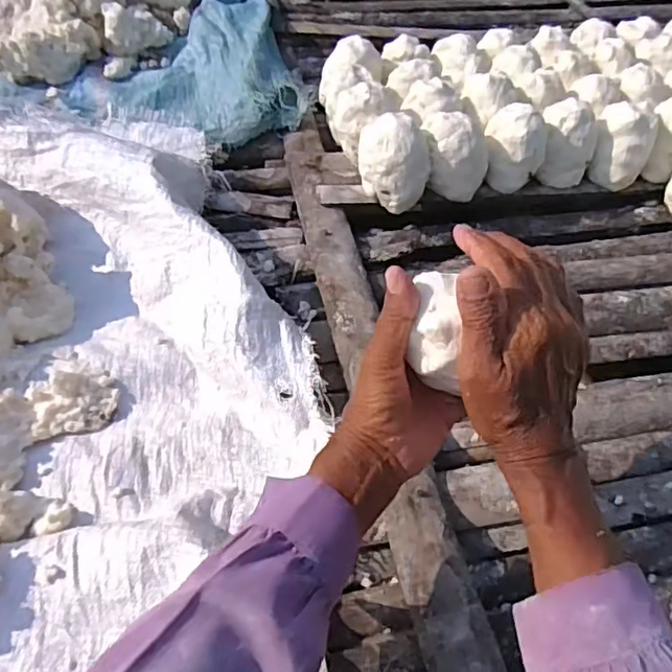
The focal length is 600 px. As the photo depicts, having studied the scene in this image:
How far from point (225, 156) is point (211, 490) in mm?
482

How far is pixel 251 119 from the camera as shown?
815 millimetres

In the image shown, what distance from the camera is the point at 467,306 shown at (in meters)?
0.33

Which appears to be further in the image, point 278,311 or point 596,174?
point 596,174

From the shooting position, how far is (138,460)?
57.9 centimetres

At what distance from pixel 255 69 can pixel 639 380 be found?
0.65 m

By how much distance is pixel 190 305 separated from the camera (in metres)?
0.64

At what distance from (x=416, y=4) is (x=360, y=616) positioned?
103.8 centimetres

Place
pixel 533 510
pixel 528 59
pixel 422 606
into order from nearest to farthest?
pixel 533 510, pixel 422 606, pixel 528 59

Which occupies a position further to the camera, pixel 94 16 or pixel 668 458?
pixel 94 16

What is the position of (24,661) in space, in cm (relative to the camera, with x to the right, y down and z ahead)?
(-23.6, 24.7, 48.5)

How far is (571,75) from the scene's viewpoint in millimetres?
817

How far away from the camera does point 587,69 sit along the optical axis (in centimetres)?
82.1

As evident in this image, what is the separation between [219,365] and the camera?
60.1 centimetres

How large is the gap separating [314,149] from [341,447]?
0.53 metres

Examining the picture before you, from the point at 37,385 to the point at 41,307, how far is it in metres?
0.11

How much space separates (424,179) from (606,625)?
53.3 centimetres

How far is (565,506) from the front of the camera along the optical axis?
1.082 ft

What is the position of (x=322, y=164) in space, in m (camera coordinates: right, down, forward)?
(-0.016, -0.224, 0.776)

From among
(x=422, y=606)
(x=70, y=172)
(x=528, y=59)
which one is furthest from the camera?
(x=528, y=59)

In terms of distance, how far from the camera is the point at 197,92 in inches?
34.11

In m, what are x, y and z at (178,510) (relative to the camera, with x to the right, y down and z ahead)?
(-0.131, 0.145, 0.517)
